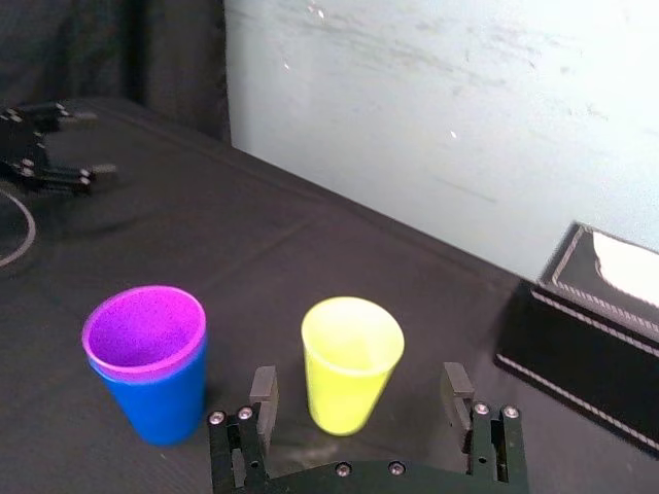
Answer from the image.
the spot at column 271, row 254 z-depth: 17.7 inches.
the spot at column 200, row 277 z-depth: 16.0 inches.
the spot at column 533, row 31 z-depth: 22.5 inches.
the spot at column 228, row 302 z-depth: 15.1 inches.
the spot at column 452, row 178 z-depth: 29.3 inches.
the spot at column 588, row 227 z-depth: 14.4 inches.
